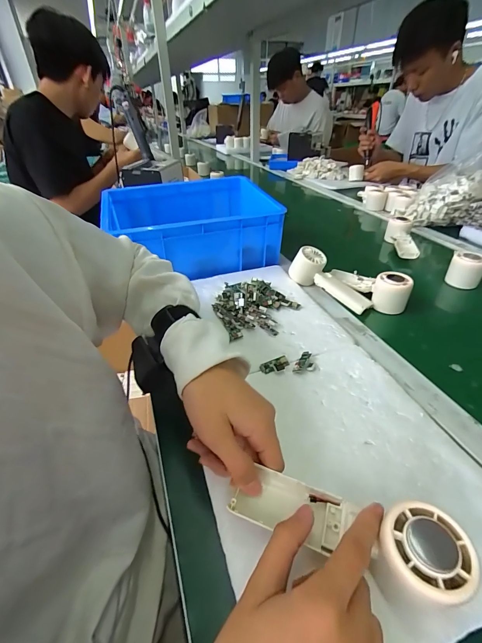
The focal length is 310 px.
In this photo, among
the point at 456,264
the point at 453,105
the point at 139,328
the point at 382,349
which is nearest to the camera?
the point at 139,328

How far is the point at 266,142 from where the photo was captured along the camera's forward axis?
200.6cm

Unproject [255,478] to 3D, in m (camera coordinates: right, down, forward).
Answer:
(0.011, 0.127, 0.247)

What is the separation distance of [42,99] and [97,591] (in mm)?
1192

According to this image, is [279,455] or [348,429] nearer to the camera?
[279,455]

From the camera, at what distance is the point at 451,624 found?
0.672 ft

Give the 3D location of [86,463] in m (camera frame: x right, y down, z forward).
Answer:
(-0.134, 0.123, 0.265)

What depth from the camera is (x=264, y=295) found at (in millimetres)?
505

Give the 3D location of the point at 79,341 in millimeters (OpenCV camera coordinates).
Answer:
(-129, 16, 244)

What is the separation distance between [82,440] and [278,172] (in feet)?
4.828

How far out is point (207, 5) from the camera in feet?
2.549

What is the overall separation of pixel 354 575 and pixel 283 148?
1.804m

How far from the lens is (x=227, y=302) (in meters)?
0.491

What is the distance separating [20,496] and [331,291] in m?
0.491

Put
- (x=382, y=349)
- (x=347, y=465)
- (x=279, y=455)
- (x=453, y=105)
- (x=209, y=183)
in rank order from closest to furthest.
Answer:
(x=279, y=455) → (x=347, y=465) → (x=382, y=349) → (x=209, y=183) → (x=453, y=105)

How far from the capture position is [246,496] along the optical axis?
25.5cm

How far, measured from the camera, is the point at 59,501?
246 mm

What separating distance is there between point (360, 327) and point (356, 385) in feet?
0.444

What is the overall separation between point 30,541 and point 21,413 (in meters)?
0.096

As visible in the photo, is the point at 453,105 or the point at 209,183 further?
the point at 453,105

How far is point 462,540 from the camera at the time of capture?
0.200 m

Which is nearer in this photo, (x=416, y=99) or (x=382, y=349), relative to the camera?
(x=382, y=349)

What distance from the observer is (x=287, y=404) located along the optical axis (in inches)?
13.74
